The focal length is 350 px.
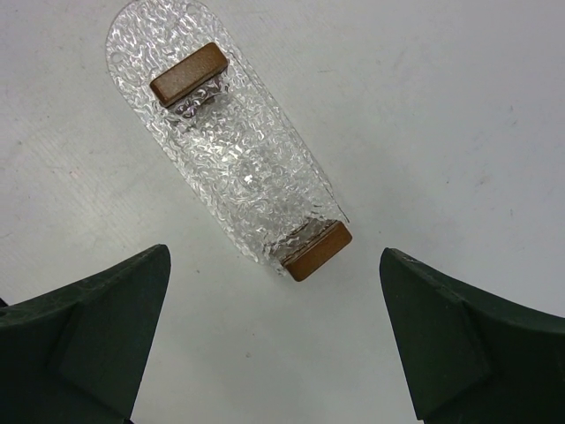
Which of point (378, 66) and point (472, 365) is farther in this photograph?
point (378, 66)

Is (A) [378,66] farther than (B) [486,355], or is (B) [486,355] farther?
(A) [378,66]

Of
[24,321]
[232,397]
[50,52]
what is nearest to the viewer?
[24,321]

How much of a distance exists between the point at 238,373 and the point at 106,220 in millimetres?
202

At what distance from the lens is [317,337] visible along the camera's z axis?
36.9cm

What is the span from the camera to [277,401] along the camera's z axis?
36.5 cm

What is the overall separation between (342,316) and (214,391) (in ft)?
0.50

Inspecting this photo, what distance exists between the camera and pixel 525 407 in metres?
0.07

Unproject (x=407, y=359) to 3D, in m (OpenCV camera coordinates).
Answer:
(0.044, 0.051, 0.119)

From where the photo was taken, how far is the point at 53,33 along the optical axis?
0.31 metres

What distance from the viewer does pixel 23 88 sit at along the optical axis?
12.10 inches

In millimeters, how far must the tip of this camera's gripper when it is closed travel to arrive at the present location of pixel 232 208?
203

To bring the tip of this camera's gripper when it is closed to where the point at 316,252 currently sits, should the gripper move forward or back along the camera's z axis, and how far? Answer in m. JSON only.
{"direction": "forward", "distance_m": 0.130}

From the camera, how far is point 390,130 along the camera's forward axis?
0.37 m

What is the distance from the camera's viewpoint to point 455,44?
1.242ft

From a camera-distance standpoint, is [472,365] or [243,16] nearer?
[472,365]

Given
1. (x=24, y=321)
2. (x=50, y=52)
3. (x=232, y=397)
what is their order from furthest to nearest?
(x=232, y=397) > (x=50, y=52) > (x=24, y=321)

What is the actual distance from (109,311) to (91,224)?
0.862 ft

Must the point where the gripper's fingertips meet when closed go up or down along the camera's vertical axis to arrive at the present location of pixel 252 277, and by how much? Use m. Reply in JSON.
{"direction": "down", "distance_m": 0.049}

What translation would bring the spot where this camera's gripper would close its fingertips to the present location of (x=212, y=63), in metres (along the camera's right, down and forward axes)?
(-0.048, -0.129, 0.110)

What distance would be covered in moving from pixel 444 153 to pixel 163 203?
304 millimetres

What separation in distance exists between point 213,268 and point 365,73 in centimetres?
25.5

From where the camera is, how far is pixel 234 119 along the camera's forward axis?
339 millimetres

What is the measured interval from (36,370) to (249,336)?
12.03 inches

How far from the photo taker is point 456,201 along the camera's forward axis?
0.39 metres

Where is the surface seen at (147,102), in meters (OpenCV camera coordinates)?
(-0.125, -0.102, 0.326)

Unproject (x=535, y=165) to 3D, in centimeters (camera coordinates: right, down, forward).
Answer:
(30.0, -5.3, 40.5)
